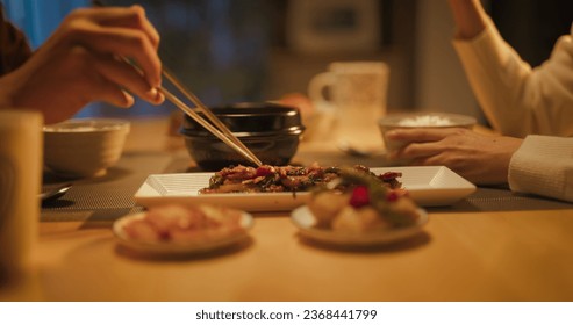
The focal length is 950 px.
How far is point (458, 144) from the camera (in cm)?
100.1
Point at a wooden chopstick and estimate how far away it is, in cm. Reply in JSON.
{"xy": [210, 127], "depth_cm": 94.2}
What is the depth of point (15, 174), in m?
0.719
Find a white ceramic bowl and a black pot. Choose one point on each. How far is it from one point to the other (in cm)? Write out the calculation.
White ceramic bowl: at (421, 123), depth: about 116.3 cm
Black pot: at (249, 130), depth: about 103.5 cm
Difference across the image: about 20.7 cm
Depth difference = 116.3 - 103.5 = 12.8 cm
Straight-line distance = sqrt(difference across the image^2 + depth difference^2) = sqrt(20.7^2 + 12.8^2) = 24.3 cm
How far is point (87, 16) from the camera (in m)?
0.849
